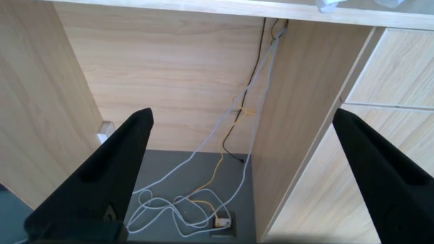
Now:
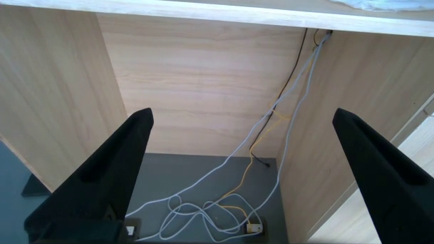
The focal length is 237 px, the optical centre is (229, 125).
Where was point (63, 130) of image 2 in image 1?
[11, 120]
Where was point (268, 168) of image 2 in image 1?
[242, 163]
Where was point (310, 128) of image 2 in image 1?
[271, 123]
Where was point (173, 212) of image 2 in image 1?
[143, 207]
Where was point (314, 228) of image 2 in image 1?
[271, 222]
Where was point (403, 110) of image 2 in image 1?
[327, 99]
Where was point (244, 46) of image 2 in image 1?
[204, 40]
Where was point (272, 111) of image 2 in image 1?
[241, 106]
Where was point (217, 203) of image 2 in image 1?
[188, 198]
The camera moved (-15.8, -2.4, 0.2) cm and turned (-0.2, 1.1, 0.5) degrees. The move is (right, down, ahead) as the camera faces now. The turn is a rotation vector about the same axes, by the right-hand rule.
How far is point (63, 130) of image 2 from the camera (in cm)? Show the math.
Match in image 1: (11, 120)
Lens distortion: small
Without the rotation = (11, 120) rotated by (0.2, -1.1, -0.5) degrees = (2, 121)
Shift in x = 2 - 63 = -61 px
Pixels from centre = 2 - 229 = -227 px
Depth = (focal length * move right - pixels from centre * move ahead) / shift = (237 * (-15.8) - (-227) * 0.2) / (-61) = (-3744.6 - (-45.4)) / (-61) = -3699.2 / (-61) = 60.6 cm
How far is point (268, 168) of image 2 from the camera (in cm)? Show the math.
Match in image 1: (242, 163)
Lens distortion: small
Without the rotation = (242, 163) rotated by (0.2, -1.1, -0.5) degrees = (238, 162)
Shift in x = 238 - 268 = -30 px
Pixels from centre = 238 - 229 = 9 px
Depth = (focal length * move right - pixels from centre * move ahead) / shift = (237 * (-15.8) - 9 * 0.2) / (-30) = (-3744.6 - 1.8) / (-30) = -3746.4 / (-30) = 124.9 cm
